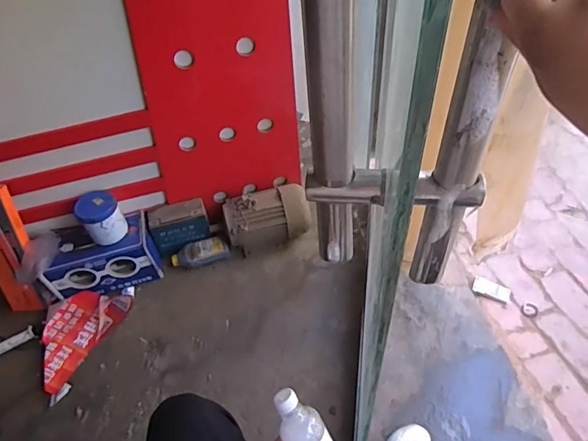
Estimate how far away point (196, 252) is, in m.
1.453
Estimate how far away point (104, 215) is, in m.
1.286
